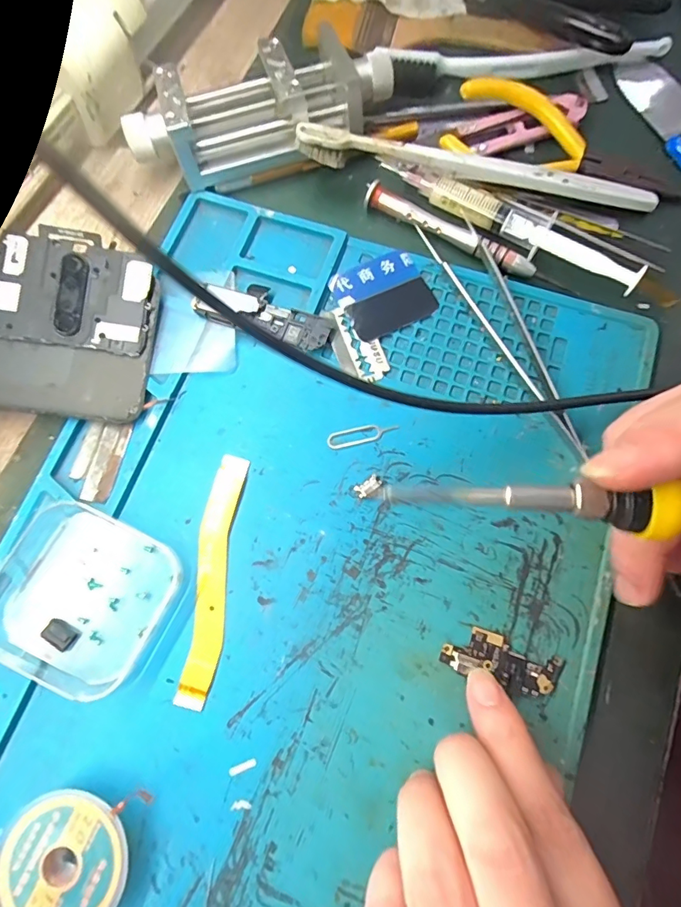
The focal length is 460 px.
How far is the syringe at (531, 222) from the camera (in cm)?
23.1
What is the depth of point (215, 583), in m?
0.19
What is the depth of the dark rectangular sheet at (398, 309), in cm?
22.4
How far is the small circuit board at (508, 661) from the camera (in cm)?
18.0
